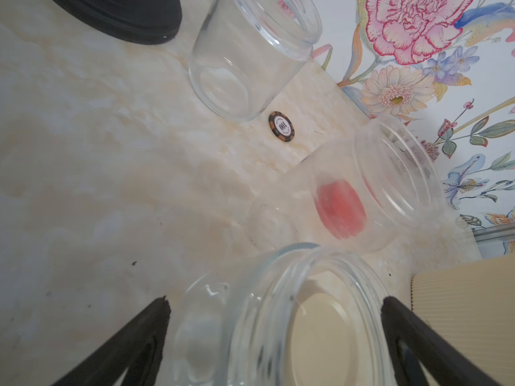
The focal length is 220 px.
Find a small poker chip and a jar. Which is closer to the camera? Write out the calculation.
Small poker chip: pixel (280, 124), depth ~ 27.1 cm
Jar: pixel (257, 39), depth ~ 15.1 cm
Depths: 15.1 < 27.1
Answer: jar
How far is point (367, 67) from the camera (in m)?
0.411
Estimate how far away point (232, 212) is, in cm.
18.6
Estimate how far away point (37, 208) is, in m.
0.114
